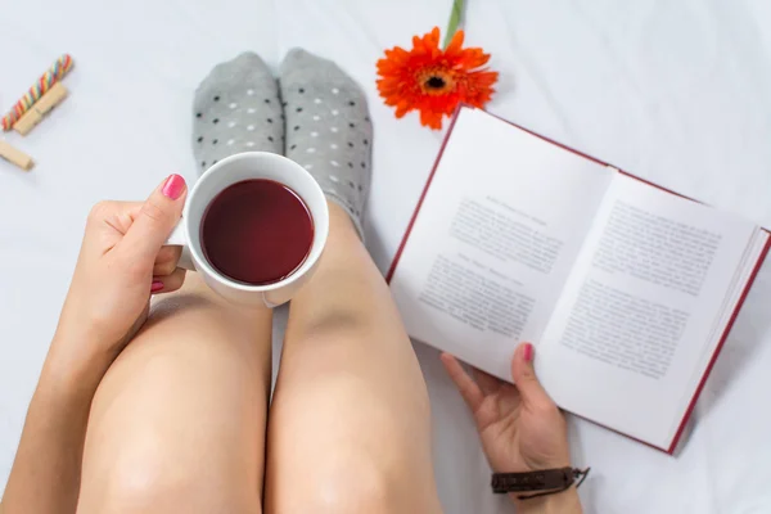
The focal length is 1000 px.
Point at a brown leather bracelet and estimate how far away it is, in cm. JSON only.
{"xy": [537, 481], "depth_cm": 79.1}
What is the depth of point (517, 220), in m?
0.83
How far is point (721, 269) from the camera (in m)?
0.80
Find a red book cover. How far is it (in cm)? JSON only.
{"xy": [594, 159], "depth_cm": 81.3}
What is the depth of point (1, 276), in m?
0.83
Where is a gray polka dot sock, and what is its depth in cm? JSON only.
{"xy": [328, 129], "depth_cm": 89.0}
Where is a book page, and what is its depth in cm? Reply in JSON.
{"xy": [494, 239], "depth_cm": 83.3}
